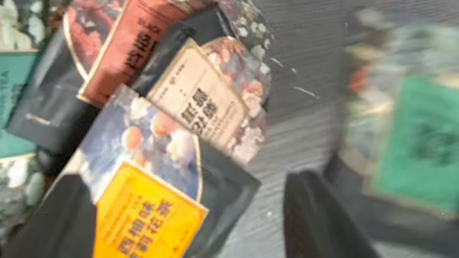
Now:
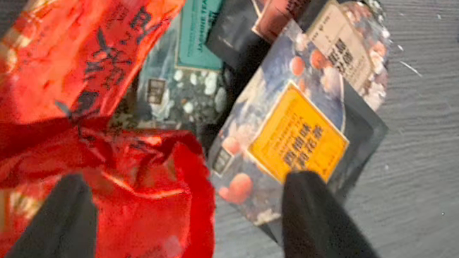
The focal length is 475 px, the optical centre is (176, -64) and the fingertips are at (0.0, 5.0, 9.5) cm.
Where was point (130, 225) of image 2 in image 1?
out of view
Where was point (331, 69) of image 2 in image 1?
[182, 132]
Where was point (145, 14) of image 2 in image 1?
out of view
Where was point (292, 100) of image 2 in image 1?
[127, 179]
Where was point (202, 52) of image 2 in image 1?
[1, 139]
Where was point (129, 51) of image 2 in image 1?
out of view
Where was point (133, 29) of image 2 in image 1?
out of view
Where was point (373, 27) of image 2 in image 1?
[248, 65]
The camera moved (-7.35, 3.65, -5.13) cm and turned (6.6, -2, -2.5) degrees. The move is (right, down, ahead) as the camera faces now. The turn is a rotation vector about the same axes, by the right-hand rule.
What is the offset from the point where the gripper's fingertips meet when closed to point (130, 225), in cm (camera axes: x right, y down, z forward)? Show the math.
Match in image 1: out of view, so can't triangulate
Depth by eye ≈ 15.7 cm
Right of the camera ≈ -1.5 cm
Down from the camera ≈ 9.0 cm
Offset = (right, down, depth) - fingertips = (-1.5, 9.0, 15.7) - (0.0, 5.0, 9.5) = (-1.5, 4.0, 6.2) cm
Would closing now pinch that exact spot? no
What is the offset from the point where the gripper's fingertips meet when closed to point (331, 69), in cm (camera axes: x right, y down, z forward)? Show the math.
Match in image 1: (182, 132)
Lens distortion: small
Without the rotation = (182, 132) rotated by (-6.6, 2, 2.5) degrees = (189, 200)
Shift in x = 189 - 331 = -142 px
Pixels from centre = 189 - 176 = 13 px
Depth = (focal length * move right - pixels from centre * move ahead) / shift = (475 * (-7.35) - 13 * (-5.13)) / (-142) = (-3491.25 - (-66.69)) / (-142) = -3424.56 / (-142) = 24.1 cm
Right of the camera ≈ 7.9 cm
Down from the camera ≈ 6.3 cm
Offset = (right, down, depth) - fingertips = (7.9, 6.3, 24.1) - (0.0, 5.0, 9.5) = (7.9, 1.3, 14.6) cm
Would closing now pinch that exact spot? no
